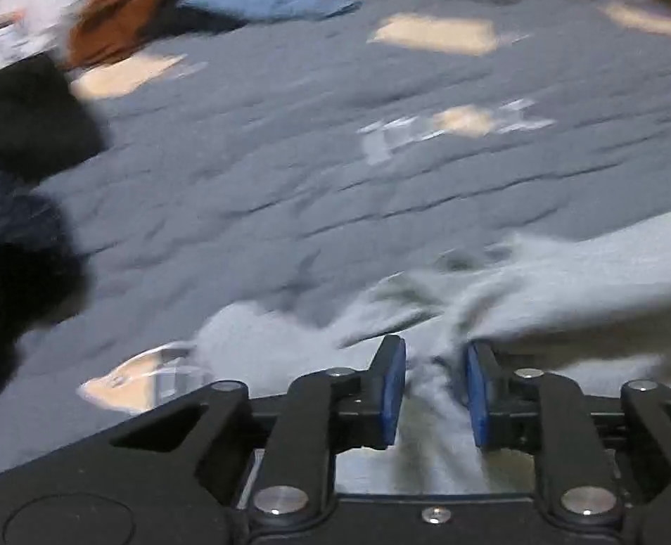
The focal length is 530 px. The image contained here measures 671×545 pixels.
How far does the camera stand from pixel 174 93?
660 mm

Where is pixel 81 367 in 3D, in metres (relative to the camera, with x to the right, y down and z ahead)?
(-0.160, 0.061, 0.297)

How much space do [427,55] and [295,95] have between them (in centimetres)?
22.9

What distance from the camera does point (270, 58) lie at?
2.443ft

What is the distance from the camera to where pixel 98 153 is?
0.525m

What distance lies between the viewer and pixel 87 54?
0.861 metres

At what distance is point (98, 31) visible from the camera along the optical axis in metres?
0.882

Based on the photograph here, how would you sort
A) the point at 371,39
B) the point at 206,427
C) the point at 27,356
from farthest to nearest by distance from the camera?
the point at 371,39 > the point at 27,356 > the point at 206,427

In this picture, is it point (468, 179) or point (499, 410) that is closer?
point (499, 410)

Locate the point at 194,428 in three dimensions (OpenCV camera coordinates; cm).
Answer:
(-2.4, 2.6, 8.2)

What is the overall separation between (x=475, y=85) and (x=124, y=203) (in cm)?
43.2

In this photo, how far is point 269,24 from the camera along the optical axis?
921mm

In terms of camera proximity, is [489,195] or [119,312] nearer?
[119,312]

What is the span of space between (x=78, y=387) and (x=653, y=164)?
51.6 cm

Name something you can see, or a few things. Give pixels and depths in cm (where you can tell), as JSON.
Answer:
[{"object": "dark grey quilt", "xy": [296, 152], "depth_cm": 49.2}, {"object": "grey garment", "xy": [598, 272]}]

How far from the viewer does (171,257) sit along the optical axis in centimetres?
37.5

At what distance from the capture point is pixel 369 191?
430 millimetres

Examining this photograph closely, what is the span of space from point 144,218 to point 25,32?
1.645 metres
